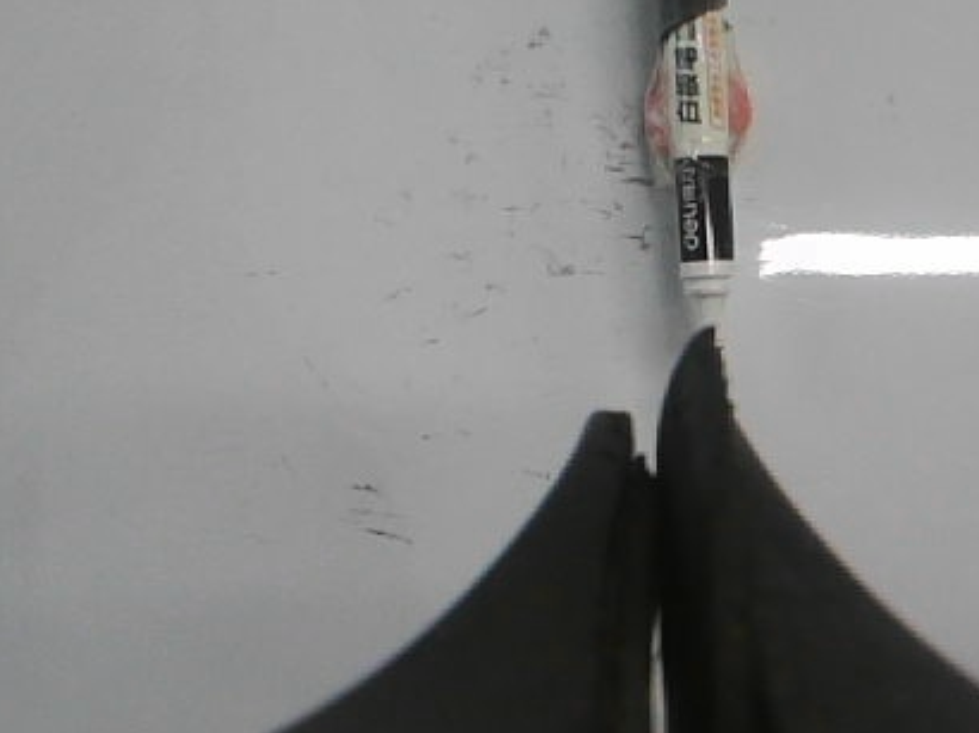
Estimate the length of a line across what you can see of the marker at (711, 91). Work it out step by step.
True size ≈ 2.6 cm
Edges: (650, 91), (746, 91)
Size in the image = 746 − 650 = 96 px
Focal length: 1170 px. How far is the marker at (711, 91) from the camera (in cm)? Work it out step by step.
Distance = focal length × true size / size in the image = 1170 × 2.6 / 96 = 31.7 cm
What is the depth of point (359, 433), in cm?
32.6
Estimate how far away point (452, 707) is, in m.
0.07
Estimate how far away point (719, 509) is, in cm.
9.8
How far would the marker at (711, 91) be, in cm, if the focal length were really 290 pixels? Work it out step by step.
Distance = focal length × true size / size in the image = 290 × 2.6 / 96 = 7.9 cm
